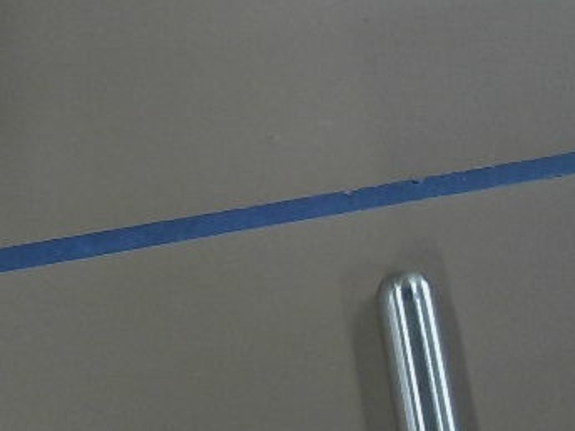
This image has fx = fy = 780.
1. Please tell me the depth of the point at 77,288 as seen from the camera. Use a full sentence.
The camera is separated from the point at 77,288 by 31.9 cm.
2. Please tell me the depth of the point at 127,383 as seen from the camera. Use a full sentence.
The camera is separated from the point at 127,383 by 31.6 cm.
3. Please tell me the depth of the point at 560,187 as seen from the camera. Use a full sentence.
The camera is separated from the point at 560,187 by 35.9 cm.
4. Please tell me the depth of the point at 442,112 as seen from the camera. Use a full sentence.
The camera is separated from the point at 442,112 by 35.6 cm.
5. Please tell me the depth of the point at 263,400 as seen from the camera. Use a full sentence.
The camera is separated from the point at 263,400 by 32.4 cm.
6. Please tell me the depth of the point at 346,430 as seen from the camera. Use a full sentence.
The camera is separated from the point at 346,430 by 32.6 cm.
